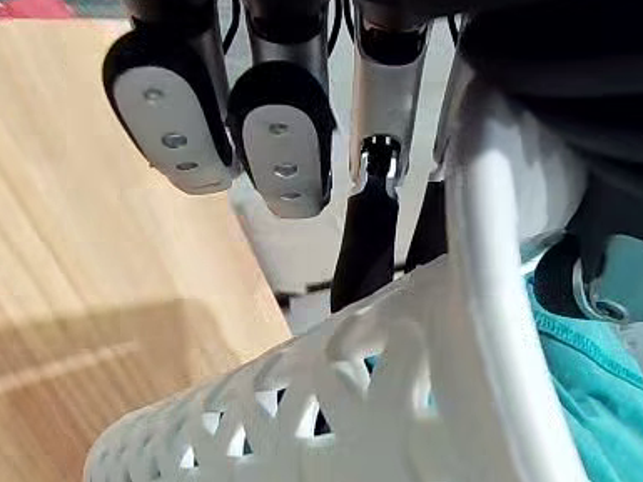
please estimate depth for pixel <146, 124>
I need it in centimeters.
11cm
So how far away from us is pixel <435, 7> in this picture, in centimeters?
6cm
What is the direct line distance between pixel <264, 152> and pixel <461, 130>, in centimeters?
5cm
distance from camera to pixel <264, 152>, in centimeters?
11cm
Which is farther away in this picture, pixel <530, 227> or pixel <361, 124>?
Pixel <361, 124>
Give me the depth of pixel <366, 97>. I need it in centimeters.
12cm
